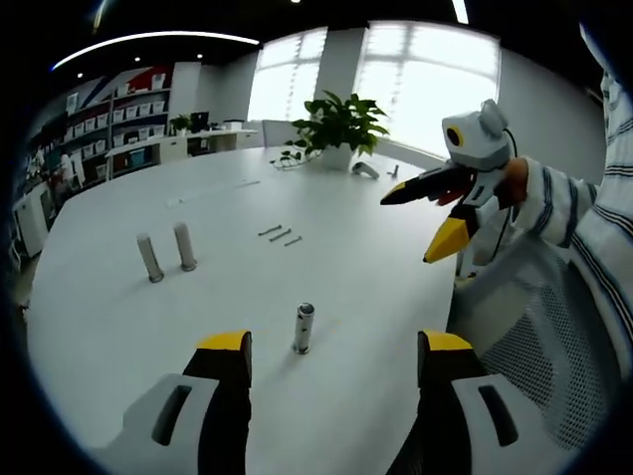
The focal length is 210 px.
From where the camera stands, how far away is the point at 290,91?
9.474 ft

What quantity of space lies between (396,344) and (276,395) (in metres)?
0.139

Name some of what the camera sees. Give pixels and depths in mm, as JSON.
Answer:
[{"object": "lone pin", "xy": [304, 328], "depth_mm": 161}]

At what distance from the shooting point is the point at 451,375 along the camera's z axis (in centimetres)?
5.7

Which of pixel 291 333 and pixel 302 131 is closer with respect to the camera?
pixel 291 333

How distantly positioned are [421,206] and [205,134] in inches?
121.10

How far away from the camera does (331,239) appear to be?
37.6 cm

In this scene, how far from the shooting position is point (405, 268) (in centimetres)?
32.7

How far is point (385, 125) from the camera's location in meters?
2.155

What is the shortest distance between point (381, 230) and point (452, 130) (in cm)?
28.0

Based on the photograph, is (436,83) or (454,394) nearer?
(454,394)

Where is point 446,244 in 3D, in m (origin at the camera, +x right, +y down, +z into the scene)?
(0.107, 0.005, 0.151)

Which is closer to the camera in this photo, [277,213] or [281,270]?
[281,270]

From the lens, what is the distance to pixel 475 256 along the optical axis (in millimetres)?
834

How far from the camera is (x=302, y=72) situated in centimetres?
261.1

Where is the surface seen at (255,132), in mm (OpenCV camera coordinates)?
(-992, -1655, 2958)

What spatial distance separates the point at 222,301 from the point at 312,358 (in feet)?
0.402

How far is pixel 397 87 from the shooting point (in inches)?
73.71
